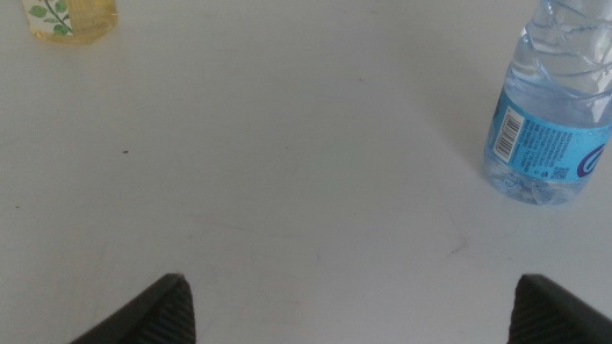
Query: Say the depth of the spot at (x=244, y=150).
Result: The camera is 338 mm from the spot at (x=244, y=150).
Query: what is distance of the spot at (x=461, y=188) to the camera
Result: 322 mm from the camera.
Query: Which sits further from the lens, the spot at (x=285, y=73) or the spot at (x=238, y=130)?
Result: The farther one is the spot at (x=285, y=73).
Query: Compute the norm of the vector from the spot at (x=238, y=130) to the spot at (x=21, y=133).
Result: 135 mm
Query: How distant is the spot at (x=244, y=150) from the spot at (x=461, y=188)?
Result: Estimated: 139 mm.
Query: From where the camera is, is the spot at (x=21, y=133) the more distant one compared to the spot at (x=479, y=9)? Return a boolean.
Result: false
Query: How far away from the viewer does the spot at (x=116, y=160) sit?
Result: Depth: 325 mm.
